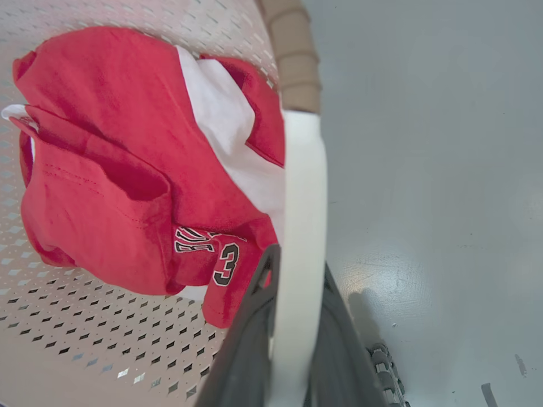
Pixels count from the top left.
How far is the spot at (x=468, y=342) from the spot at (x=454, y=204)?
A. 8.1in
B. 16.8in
A
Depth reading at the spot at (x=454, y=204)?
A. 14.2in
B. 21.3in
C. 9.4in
A
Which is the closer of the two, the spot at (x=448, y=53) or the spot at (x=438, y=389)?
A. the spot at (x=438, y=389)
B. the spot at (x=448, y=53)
B
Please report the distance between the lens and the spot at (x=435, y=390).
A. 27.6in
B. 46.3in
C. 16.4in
C
